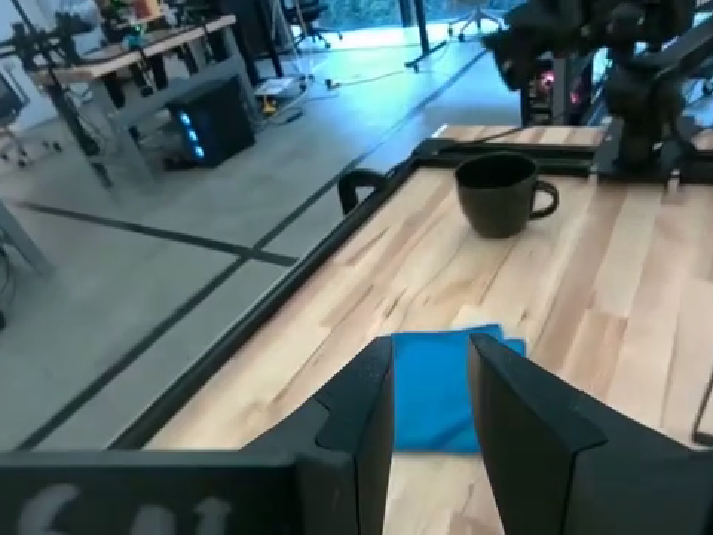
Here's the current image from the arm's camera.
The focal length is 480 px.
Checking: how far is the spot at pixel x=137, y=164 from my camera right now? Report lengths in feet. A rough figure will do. Approximately 12 feet.
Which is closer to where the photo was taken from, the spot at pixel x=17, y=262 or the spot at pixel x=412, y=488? the spot at pixel x=412, y=488
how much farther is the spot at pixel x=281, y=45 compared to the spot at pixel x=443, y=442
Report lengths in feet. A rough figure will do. About 16 feet.
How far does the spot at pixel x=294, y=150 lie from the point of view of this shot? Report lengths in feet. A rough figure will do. It's roughly 12 feet from the lens.
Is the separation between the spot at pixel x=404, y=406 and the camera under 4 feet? yes
